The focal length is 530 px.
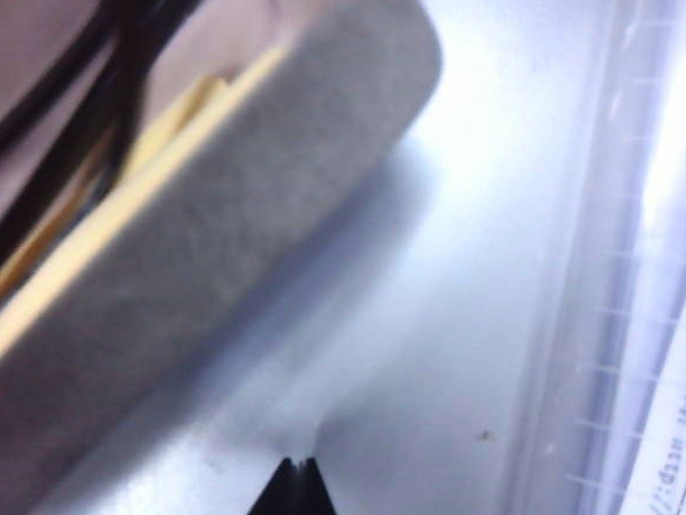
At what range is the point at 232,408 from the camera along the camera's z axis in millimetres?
111

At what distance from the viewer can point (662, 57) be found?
93mm

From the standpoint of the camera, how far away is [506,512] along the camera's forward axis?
102 mm

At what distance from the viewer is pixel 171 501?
0.114m

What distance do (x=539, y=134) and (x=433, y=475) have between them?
0.069m

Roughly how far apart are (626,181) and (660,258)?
15 mm

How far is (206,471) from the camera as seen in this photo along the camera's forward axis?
0.112 m

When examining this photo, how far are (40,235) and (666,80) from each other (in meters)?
0.124

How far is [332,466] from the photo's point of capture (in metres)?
0.108

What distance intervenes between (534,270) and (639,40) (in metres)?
0.045

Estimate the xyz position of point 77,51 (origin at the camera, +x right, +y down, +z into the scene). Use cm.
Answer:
(-5.5, -4.3, 11.1)

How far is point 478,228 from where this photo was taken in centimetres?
10.1

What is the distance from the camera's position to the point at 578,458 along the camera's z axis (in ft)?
0.319

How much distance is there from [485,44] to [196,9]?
0.057m

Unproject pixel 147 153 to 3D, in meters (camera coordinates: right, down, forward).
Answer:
(-0.039, -0.021, 0.107)

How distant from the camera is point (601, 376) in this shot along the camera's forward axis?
9.6 cm

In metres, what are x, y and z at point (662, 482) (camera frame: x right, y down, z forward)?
(0.055, 0.039, 0.092)
